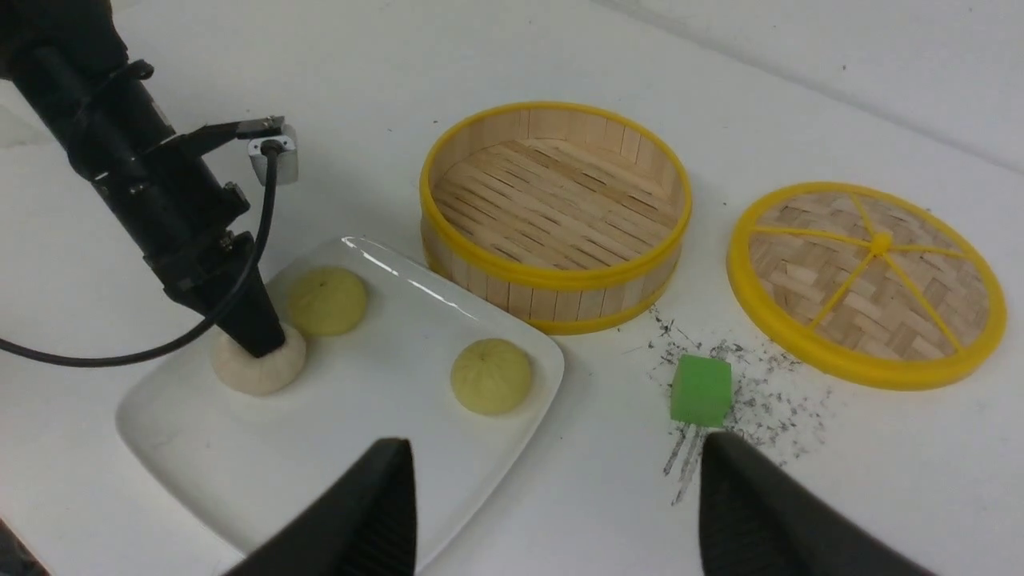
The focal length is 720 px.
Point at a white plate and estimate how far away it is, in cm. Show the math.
Pixel: (246, 454)
Edges: (225, 539), (449, 282)
Size in pixels = √((449 - 225)² + (539 - 282)²) = 341 px
Real size ≈ 23.5 cm
Depth = focal length × real size / size in pixels = 720 × 23.5 / 341 = 49.6 cm
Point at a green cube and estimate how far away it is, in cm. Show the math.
Pixel: (702, 385)
Edges: (697, 425), (707, 358)
Size in pixels = √((707 - 697)² + (425 - 358)²) = 68 px
Real size ≈ 4.8 cm
Depth = focal length × real size / size in pixels = 720 × 4.8 / 68 = 50.8 cm
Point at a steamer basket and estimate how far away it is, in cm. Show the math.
Pixel: (556, 202)
Edges: (432, 148), (673, 269)
Size in pixels = √((673 - 432)² + (269 - 148)²) = 270 px
Real size ≈ 22.4 cm
Depth = focal length × real size / size in pixels = 720 × 22.4 / 270 = 59.7 cm
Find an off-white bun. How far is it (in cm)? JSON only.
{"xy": [258, 377], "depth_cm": 49.1}
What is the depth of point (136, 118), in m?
0.391
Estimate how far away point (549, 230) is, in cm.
60.3
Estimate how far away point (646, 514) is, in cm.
46.7
